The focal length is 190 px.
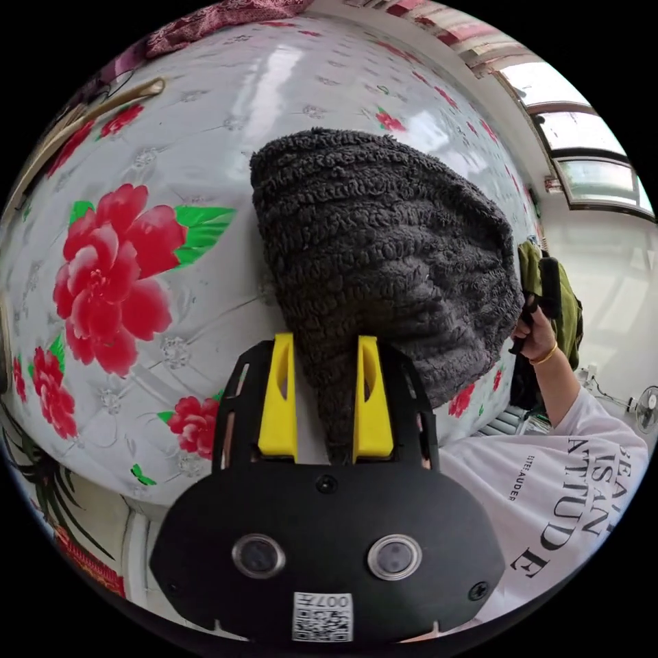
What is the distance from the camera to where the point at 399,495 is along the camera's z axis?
4.2cm

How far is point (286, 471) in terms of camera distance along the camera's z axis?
1.90 inches

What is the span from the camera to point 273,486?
0.04 metres

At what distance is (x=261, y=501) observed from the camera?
40mm

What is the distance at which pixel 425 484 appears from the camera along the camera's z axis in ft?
0.14

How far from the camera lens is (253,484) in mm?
43

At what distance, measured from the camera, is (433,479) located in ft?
0.15

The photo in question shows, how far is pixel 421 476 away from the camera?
0.152 ft

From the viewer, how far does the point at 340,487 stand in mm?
45
